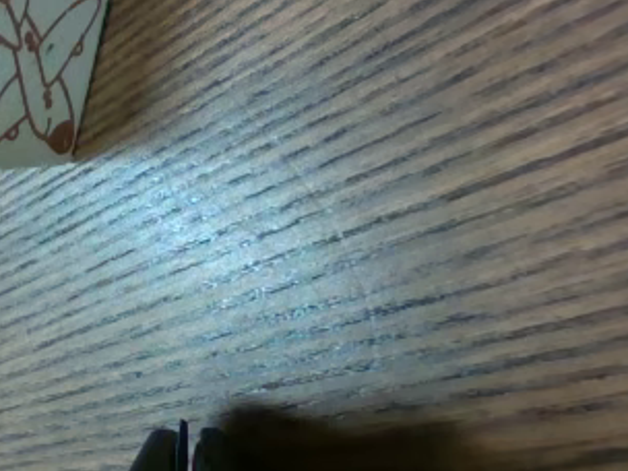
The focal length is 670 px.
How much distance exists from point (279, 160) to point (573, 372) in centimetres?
4.0

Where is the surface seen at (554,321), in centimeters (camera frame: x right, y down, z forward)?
(2.4, 0.9, 7.4)

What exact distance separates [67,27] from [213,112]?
0.024 metres

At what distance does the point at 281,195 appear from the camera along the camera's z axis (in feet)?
0.284

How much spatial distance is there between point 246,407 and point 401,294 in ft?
0.094

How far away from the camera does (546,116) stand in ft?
0.236

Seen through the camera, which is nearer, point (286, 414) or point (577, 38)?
point (577, 38)

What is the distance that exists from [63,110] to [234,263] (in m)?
0.035

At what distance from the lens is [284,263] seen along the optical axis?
0.088 m

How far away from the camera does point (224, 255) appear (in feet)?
0.302

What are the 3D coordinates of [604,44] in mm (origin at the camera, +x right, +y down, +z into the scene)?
(27, -18, 69)

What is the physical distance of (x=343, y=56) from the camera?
8.1 cm

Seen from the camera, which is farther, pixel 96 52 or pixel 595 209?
pixel 96 52

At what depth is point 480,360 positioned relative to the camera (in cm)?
7.8

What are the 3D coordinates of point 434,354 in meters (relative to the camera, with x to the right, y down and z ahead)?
(0.013, 0.013, 0.080)

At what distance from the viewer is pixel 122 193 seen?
0.325 feet

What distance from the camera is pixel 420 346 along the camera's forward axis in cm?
8.1

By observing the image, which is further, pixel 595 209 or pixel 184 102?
pixel 184 102

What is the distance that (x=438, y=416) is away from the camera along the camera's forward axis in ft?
0.266
